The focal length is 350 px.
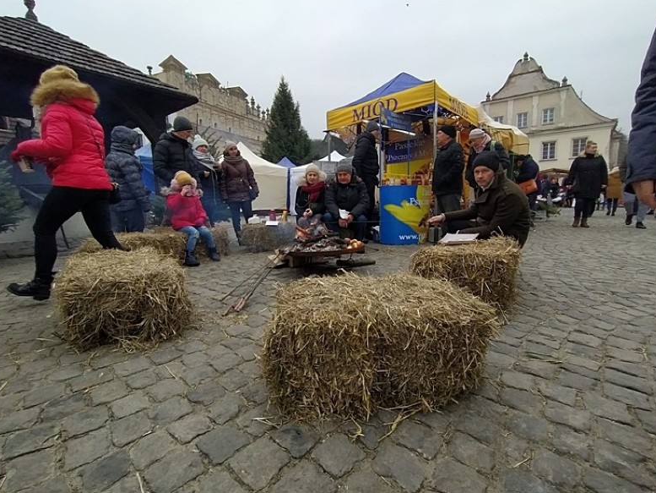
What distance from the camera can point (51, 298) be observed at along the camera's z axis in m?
3.46

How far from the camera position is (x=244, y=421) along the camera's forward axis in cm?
164

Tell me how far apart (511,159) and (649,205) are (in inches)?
365

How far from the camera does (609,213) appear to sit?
14.4 meters

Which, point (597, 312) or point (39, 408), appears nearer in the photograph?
point (39, 408)

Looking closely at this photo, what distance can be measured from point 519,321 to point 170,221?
5008 mm

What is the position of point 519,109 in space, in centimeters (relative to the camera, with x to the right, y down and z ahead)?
(2166, -1545, 3982)

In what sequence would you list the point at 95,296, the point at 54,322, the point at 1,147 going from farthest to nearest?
the point at 1,147 > the point at 54,322 > the point at 95,296

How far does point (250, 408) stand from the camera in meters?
1.74

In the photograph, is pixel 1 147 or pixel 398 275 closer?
pixel 398 275

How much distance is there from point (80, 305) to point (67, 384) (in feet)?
1.99

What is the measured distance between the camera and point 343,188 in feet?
19.5

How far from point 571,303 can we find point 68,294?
168 inches

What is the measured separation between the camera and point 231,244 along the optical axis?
729 centimetres

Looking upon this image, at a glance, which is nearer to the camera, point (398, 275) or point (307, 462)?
point (307, 462)

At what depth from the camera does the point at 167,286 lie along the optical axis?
262 cm

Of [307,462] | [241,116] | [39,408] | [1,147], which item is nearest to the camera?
[307,462]

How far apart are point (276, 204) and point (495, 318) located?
15498 mm

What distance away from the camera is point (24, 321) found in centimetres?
289

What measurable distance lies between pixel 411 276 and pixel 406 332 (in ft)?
2.21

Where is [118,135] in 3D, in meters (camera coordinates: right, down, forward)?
(-3.18, -1.68, 5.29)

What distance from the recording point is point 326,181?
5.98m

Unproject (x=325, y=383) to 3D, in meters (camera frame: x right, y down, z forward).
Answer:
(-0.01, 0.64, 1.62)
